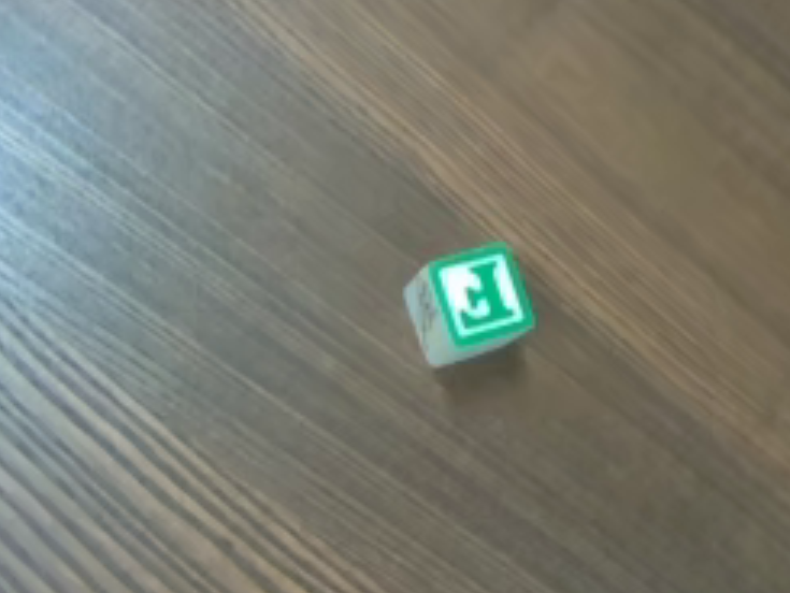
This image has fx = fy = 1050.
What width must the gripper clear to close on the green-printed cube at (465, 294)? (in m) Number only.
0.038
